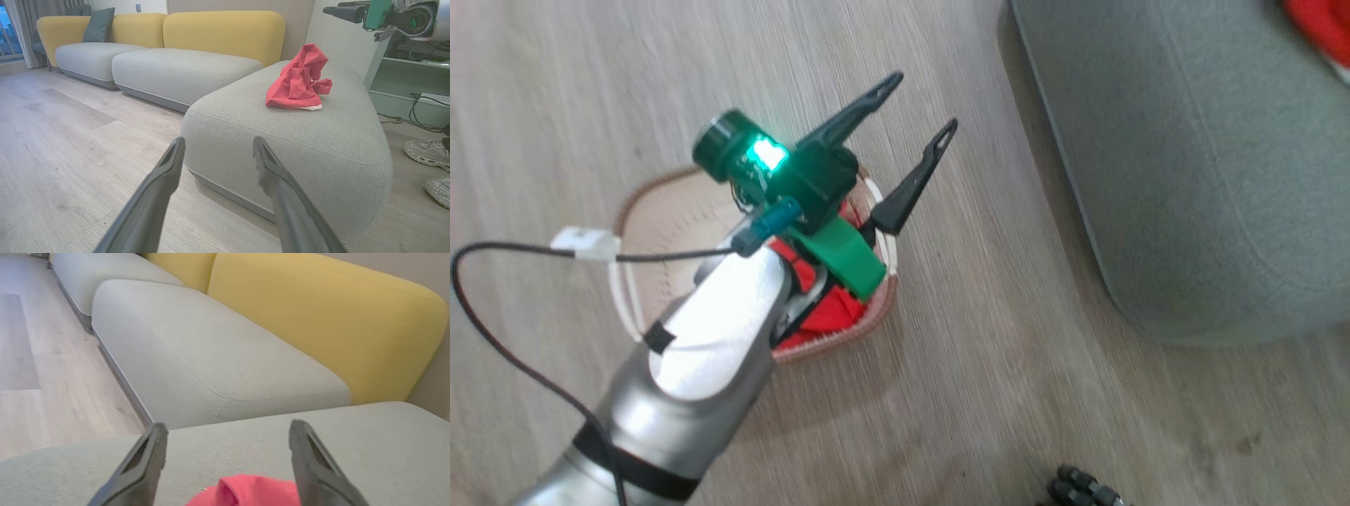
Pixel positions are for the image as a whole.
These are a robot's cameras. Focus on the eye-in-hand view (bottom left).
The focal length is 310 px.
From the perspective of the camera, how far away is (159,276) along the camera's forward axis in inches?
70.54

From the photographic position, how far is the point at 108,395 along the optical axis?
4.013ft

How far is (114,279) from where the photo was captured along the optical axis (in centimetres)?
145.6

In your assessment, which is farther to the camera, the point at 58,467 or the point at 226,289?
the point at 226,289

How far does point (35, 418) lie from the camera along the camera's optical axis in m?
1.009

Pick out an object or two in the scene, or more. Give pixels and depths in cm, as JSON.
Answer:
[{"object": "seat", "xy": [419, 481], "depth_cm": 55.7}]

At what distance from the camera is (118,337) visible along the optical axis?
1.212 metres

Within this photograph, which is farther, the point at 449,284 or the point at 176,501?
the point at 449,284

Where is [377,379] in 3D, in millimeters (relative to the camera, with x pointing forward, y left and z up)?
(1000, -490, -2)

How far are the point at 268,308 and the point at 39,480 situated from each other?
1.179 m

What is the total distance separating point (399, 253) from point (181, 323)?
874mm

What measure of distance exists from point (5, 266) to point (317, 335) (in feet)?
8.909

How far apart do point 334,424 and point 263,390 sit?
7.79 inches

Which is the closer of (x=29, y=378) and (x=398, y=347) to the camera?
(x=398, y=347)

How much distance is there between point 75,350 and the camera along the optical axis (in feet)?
4.953

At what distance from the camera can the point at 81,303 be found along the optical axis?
1.664 metres

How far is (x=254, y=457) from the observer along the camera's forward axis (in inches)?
19.35

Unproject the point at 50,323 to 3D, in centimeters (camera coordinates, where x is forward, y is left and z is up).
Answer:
(174.4, 97.6, 31.5)
